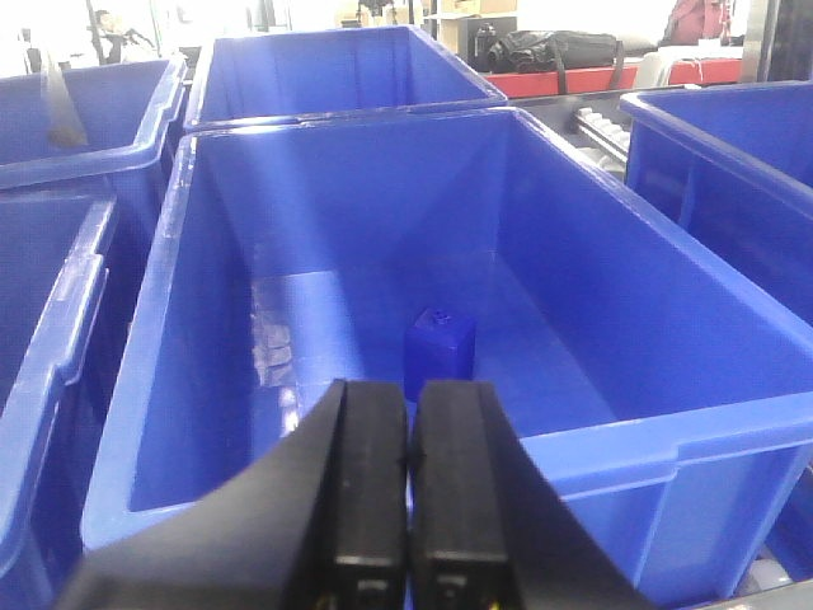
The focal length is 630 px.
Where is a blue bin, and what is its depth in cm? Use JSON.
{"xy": [292, 76], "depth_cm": 105.9}
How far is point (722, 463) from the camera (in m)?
0.29
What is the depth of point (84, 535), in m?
0.23
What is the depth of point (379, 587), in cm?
7.8
